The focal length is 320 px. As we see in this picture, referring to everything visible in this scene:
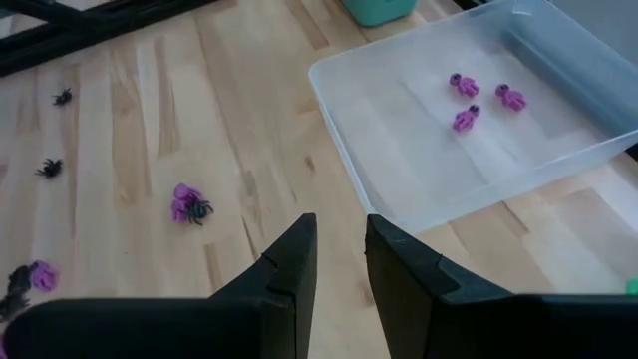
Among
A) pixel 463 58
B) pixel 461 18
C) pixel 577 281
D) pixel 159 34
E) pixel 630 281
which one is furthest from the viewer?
pixel 159 34

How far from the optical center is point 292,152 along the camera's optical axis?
0.354 meters

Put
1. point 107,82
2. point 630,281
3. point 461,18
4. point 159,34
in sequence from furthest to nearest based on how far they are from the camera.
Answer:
point 159,34
point 107,82
point 461,18
point 630,281

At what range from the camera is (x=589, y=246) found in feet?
0.864

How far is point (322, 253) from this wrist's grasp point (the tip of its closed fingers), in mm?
190

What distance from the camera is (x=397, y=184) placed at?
1.036 feet

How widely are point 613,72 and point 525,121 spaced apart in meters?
0.075

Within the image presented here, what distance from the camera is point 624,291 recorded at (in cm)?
24.4

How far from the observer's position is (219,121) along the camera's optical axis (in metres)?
0.393

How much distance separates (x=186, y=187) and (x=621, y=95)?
16.37 inches

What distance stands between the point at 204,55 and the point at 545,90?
0.429 metres

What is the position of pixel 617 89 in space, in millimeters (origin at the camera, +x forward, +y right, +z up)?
(285, 269, 79)

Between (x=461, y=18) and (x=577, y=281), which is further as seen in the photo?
(x=461, y=18)

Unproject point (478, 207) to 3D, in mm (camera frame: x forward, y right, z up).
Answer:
(290, 147, -27)

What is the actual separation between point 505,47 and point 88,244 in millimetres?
510

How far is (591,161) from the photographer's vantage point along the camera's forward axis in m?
0.277

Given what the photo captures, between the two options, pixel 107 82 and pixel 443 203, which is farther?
pixel 107 82

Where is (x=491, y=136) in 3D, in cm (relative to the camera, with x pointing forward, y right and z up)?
(32.7, 17.9, 4.2)

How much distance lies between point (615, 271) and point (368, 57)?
0.284 meters

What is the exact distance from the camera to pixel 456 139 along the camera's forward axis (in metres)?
0.332

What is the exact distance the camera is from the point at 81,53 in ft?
1.672

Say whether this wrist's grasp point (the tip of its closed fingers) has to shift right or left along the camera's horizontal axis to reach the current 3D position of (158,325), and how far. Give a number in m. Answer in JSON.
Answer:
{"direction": "left", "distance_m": 0.028}

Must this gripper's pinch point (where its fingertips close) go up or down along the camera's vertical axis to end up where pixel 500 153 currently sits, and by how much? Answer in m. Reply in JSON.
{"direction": "up", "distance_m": 0.043}

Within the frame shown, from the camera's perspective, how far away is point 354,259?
28.6 cm

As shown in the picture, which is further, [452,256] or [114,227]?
[114,227]

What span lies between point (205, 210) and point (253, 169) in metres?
0.065

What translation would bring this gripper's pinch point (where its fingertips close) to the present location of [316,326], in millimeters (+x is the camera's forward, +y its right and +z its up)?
(154, -9, -102)
